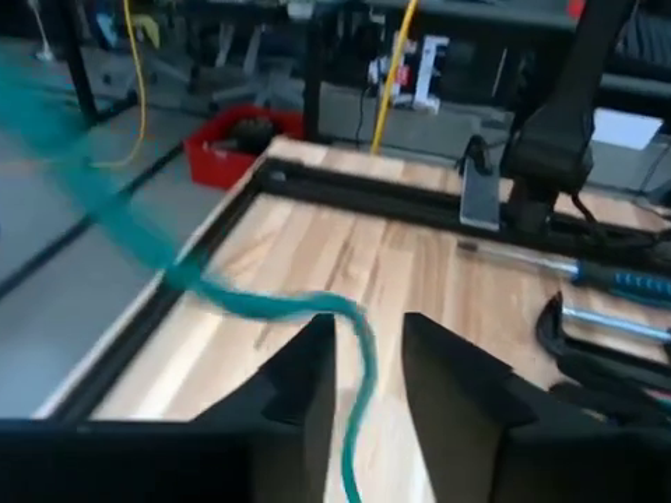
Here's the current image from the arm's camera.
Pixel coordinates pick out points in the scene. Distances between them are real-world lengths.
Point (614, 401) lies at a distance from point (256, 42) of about 266.9 centimetres.
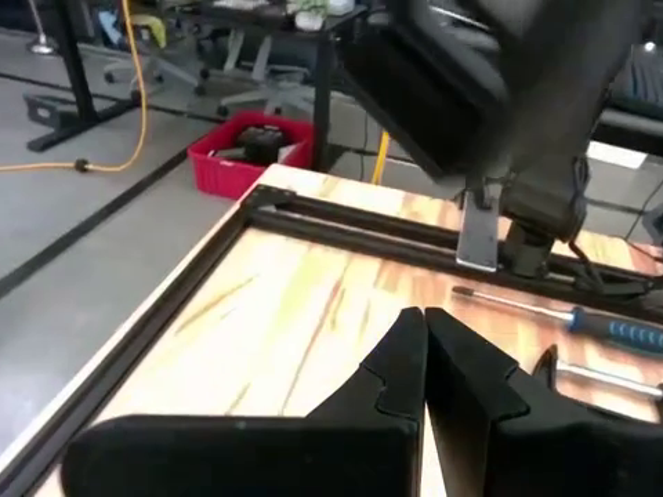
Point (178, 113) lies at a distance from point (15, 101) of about 94.0 centimetres.
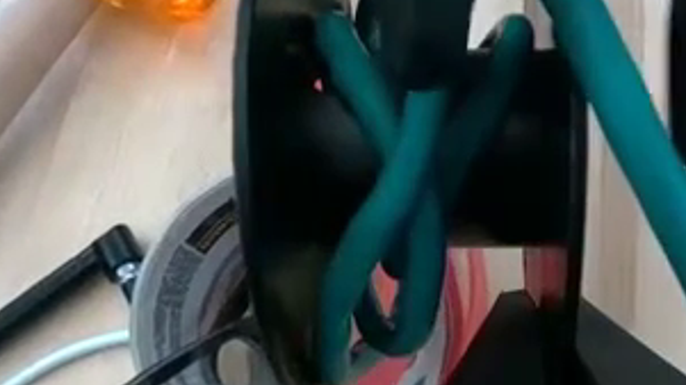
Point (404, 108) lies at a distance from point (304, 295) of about 2.9 centimetres.
